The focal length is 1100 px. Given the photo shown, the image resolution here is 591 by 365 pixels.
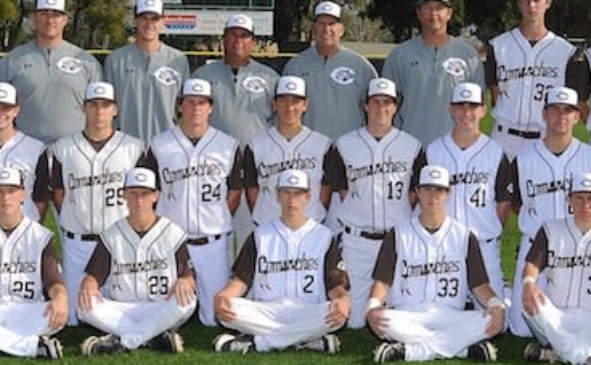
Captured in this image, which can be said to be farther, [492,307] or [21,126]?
[21,126]

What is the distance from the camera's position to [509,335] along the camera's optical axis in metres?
6.73

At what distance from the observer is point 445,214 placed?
6.45m

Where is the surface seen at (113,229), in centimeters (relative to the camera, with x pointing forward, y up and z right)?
(636, -27, -106)

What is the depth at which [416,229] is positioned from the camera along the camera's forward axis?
631cm

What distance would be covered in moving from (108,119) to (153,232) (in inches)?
32.0

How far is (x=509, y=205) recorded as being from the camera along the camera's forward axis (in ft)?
22.0

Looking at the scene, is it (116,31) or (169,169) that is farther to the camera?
(116,31)

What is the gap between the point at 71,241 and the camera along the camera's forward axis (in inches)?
265

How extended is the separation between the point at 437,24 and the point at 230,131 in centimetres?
156

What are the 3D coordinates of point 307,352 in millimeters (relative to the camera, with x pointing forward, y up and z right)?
(6189, -955, 67)

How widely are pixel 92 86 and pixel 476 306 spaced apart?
2618mm

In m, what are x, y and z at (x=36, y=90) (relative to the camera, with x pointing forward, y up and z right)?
(7.18, 0.61, -1.72)

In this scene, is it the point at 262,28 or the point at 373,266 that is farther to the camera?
the point at 262,28

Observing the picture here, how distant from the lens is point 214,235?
681 centimetres

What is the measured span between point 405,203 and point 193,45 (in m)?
33.9

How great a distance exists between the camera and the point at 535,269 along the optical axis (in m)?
6.22

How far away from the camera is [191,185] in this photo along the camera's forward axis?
677cm

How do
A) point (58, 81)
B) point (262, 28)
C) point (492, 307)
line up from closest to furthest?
point (492, 307), point (58, 81), point (262, 28)

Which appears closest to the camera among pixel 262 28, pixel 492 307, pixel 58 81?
pixel 492 307

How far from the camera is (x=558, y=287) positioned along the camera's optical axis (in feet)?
20.6

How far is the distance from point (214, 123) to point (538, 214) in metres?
2.20

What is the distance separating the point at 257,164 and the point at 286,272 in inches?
35.6
